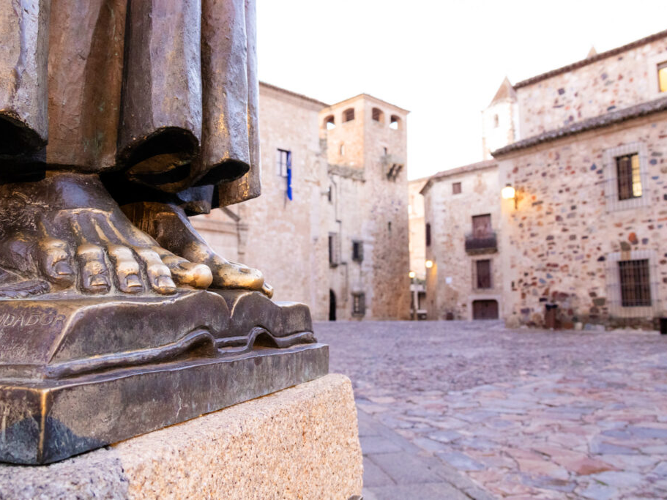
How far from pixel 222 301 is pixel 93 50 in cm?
61

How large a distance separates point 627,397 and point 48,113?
462 cm

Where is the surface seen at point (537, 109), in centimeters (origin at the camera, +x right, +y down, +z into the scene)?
(600, -413, 1517)

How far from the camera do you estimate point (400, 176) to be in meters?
27.3

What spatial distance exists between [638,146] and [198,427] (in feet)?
45.9

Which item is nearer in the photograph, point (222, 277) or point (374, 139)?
point (222, 277)

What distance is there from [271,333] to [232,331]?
0.54ft

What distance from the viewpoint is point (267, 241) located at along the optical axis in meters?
19.0

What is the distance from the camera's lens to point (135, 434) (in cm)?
77

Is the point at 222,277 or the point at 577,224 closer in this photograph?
the point at 222,277

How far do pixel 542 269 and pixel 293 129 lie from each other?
11.1m

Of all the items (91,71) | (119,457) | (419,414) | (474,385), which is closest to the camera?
(119,457)

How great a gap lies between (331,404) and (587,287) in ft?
43.0

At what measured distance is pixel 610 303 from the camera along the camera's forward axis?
40.8ft

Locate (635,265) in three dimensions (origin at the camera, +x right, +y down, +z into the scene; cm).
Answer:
(718, 37, 1230)

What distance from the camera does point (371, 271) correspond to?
25.6 meters

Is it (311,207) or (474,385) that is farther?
(311,207)

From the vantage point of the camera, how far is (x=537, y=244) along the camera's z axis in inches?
545

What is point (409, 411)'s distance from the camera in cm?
391

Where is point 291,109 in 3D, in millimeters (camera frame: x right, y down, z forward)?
(-1651, -5542, 20161)

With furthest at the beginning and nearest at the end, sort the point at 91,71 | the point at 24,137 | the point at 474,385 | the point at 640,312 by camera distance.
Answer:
the point at 640,312, the point at 474,385, the point at 91,71, the point at 24,137

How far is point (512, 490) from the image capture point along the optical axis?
2.32 meters

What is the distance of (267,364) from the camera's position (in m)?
1.14
